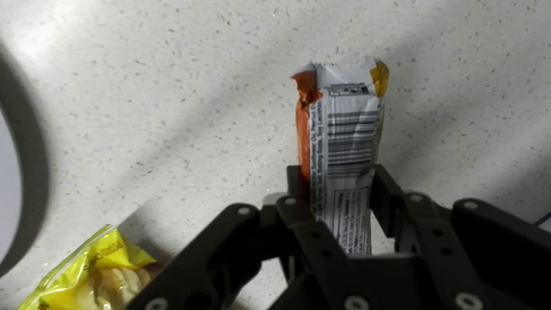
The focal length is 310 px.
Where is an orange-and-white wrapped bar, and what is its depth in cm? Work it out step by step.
Pixel: (351, 125)
Opposite edges: (298, 149), (376, 157)
Size in the image = sqrt((376 - 298)**2 + (157 - 149)**2) = 78 px
True size ~ 3.7 cm
Depth = focal length * true size / size in the image = 310 * 3.7 / 78 = 14.7 cm
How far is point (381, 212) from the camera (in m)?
0.145
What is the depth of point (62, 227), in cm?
23.5
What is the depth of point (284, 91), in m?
0.221
